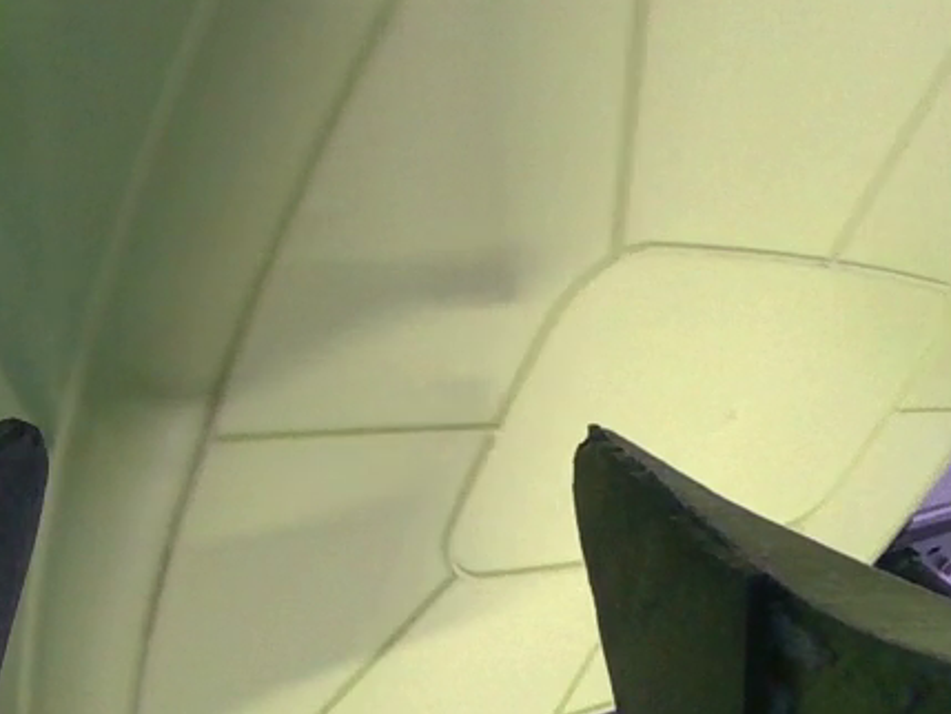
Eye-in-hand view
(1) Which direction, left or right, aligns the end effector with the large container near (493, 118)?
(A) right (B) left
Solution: A
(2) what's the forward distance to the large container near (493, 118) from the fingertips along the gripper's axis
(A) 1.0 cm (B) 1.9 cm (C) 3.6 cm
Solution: C
